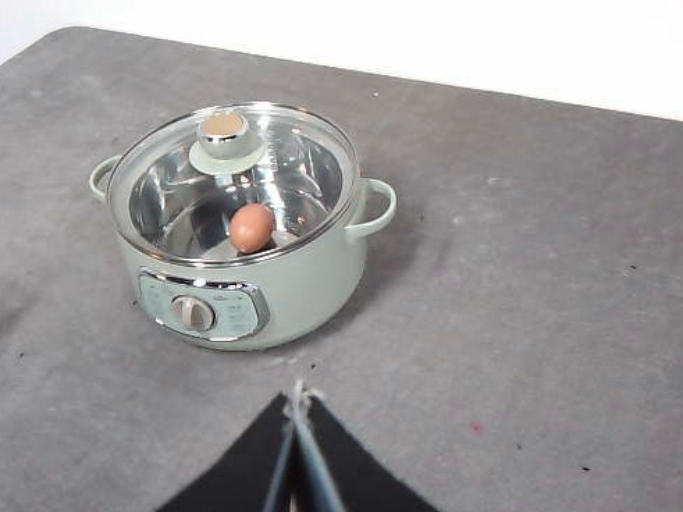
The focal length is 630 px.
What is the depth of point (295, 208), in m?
0.662
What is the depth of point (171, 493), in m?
0.527
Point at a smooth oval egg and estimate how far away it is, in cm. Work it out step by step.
Position in the image: (252, 226)
Endpoints: (228, 228), (273, 228)
Size in pixels = 273 - 228 = 45 px
True size ≈ 4.5 cm
Depth = focal length * true size / size in pixels = 630 * 4.5 / 45 = 63.0 cm
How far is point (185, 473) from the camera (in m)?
0.538
